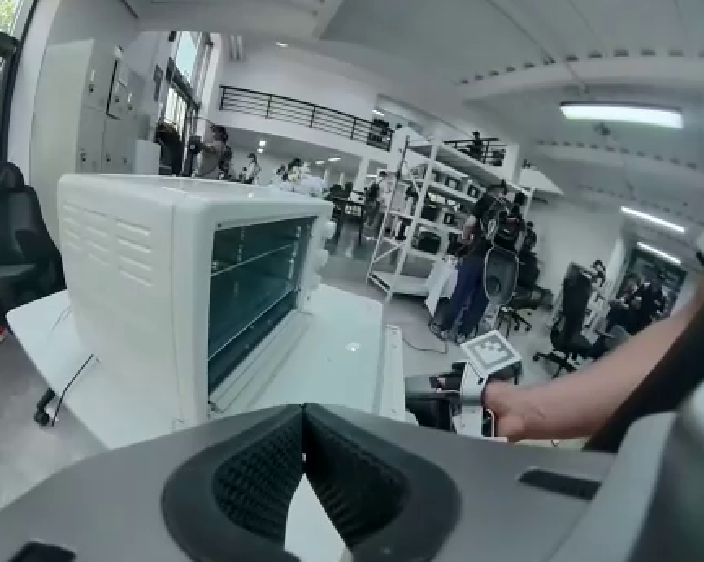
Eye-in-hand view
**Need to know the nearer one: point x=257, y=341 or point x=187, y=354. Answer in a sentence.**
Out of point x=257, y=341 and point x=187, y=354, closest to the camera is point x=187, y=354.

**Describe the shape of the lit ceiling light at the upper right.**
long and rectangular

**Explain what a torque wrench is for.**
A torque wrench tightens a bolt or nut to a set amount of torque.

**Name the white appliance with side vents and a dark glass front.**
a countertop oven

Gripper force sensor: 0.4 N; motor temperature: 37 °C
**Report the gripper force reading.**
0.4 N

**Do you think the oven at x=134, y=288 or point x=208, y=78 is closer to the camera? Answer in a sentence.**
Of the two, the oven at x=134, y=288 and point x=208, y=78, the one nearest the camera is the oven at x=134, y=288.

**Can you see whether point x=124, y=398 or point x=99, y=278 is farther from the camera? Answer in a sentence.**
Between point x=124, y=398 and point x=99, y=278, the more distant from the lens is point x=124, y=398.

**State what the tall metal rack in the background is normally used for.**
It is normally used for storing things on its shelves.

